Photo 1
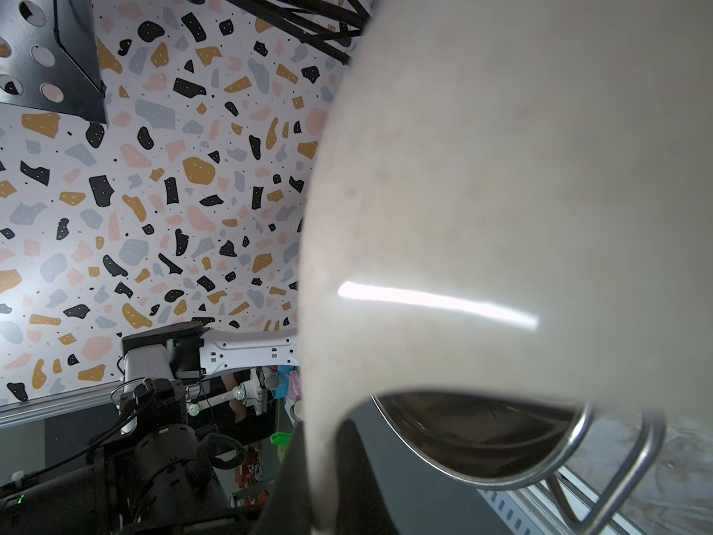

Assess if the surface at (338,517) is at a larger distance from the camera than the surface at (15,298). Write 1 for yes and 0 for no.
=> 0
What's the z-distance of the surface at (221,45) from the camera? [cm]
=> approximately 57.0 cm
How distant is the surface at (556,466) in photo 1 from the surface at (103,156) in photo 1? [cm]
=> approximately 76.1 cm
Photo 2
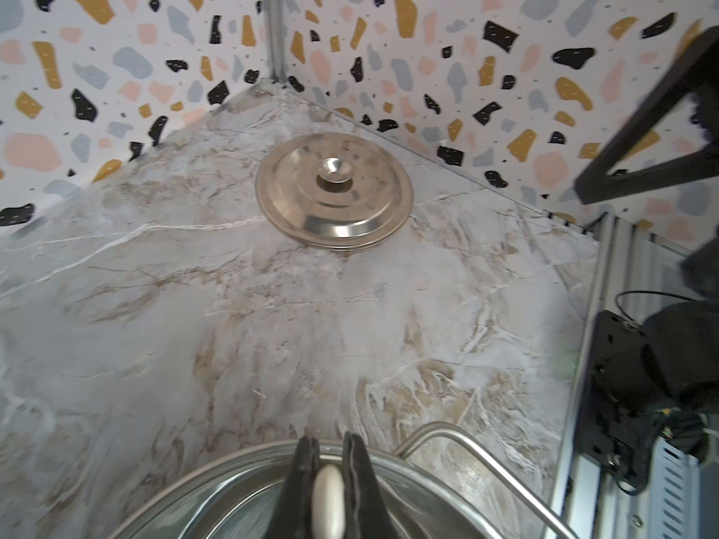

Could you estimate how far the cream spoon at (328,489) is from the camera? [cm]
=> approximately 7.5 cm
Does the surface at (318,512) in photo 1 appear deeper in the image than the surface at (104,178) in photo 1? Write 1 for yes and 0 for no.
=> 0
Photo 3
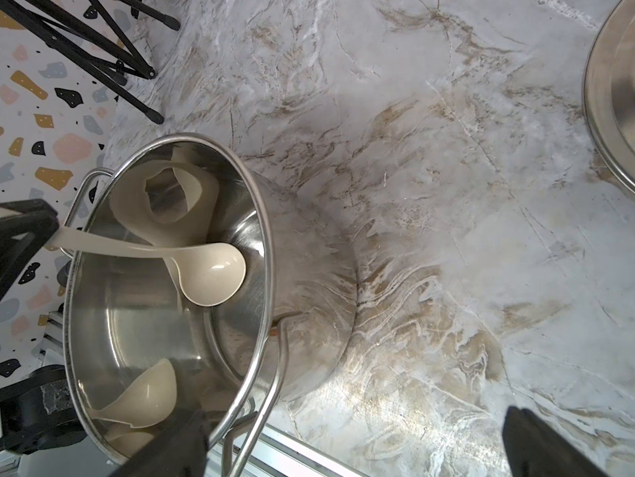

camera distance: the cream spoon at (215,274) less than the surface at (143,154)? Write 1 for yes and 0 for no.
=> 0
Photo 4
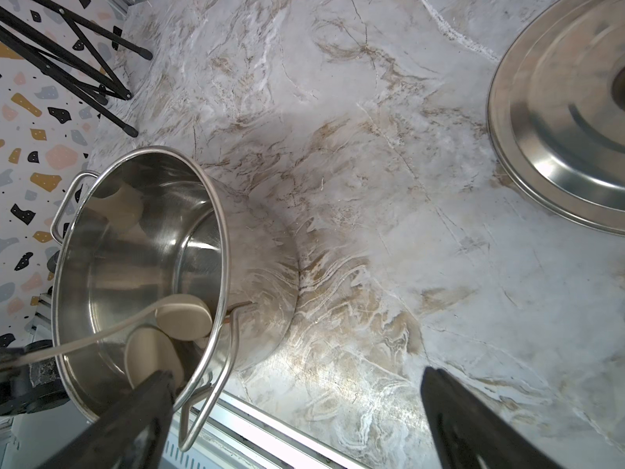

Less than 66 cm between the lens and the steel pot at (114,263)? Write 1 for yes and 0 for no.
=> 1
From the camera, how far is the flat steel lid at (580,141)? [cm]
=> approximately 27.0 cm
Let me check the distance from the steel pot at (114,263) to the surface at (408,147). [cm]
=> approximately 43.7 cm
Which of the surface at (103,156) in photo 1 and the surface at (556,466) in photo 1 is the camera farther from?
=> the surface at (103,156) in photo 1
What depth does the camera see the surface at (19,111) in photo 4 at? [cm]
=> approximately 53.9 cm
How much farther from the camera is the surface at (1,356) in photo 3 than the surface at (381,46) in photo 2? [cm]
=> 10.7 cm
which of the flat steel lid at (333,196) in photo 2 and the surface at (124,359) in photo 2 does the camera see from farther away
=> the flat steel lid at (333,196) in photo 2
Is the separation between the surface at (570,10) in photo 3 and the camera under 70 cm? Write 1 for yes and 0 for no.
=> 1
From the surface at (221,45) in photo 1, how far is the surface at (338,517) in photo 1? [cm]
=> approximately 73.4 cm
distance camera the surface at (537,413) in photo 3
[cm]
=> approximately 25.6 cm
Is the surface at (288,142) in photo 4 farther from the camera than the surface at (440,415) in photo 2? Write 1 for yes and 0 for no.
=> 1
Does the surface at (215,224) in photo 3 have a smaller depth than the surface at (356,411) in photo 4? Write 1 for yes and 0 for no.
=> 0
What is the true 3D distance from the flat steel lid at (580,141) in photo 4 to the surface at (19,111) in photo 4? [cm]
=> approximately 95.6 cm
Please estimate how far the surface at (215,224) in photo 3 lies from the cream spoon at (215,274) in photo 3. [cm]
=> approximately 6.4 cm
